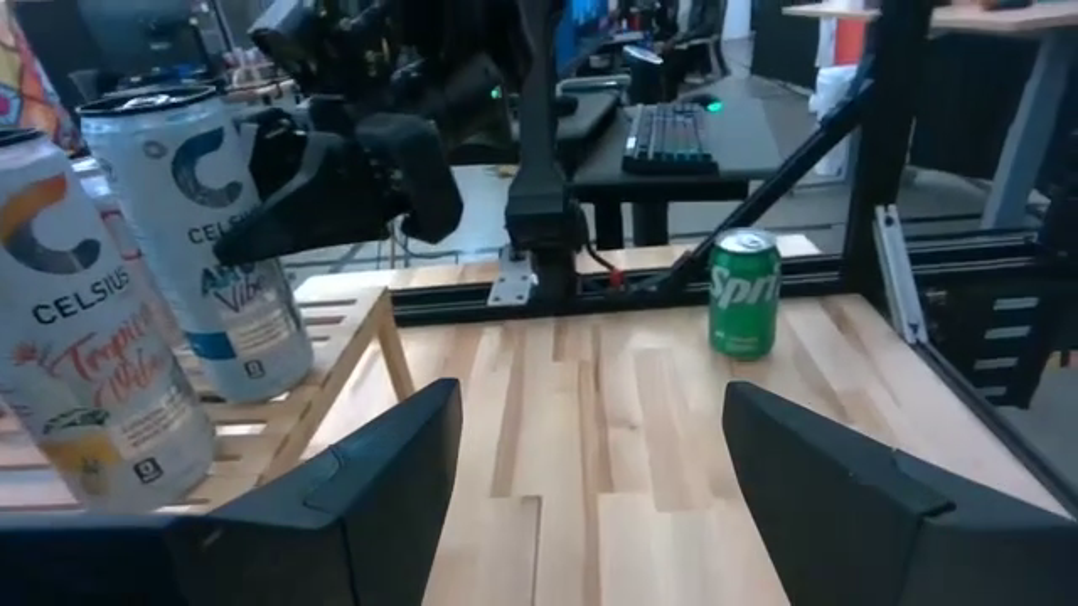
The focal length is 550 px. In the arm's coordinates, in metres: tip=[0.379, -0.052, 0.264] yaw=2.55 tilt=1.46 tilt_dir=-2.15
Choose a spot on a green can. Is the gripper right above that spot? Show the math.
Green can: at (747, 261)
Spot straight below the gripper: below the image
Offset right in the image ≈ 0.165 m
Offset up in the image ≈ 0.382 m
Image right, in the arm's axes = (cos(yaw), sin(yaw)) = (cos(2.55), sin(2.55)) = (-0.830, 0.558)
Image up, in the arm's axes = (-sin(yaw), cos(yaw)) = (-0.558, -0.830)
Move = offset right × image right + offset up × image up = 0.165 × (-0.830, 0.558) + 0.382 × (-0.558, -0.830) = (-0.350, -0.225) m
Goal = tip + move = (0.379, -0.052) + (-0.350, -0.225) = (0.029, -0.277) m
Length of the move = √((-0.350)² + (-0.225)²) = 0.416 m
Lined up (within 0.02 m)? 0.416 ≥ 0.02, so no
